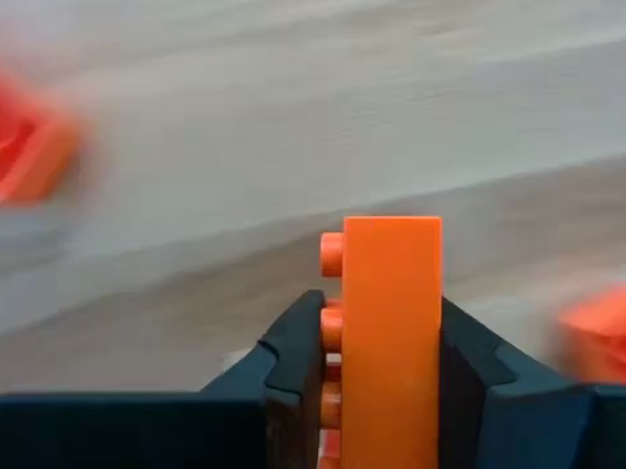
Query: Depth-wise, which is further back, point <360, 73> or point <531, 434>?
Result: When point <360, 73> and point <531, 434> are compared by camera distance, the farther is point <360, 73>.
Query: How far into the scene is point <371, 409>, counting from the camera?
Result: The range from the camera to point <371, 409> is 83 mm.
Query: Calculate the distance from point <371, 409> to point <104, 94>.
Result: Taking depth into account, point <371, 409> and point <104, 94> are 135 mm apart.
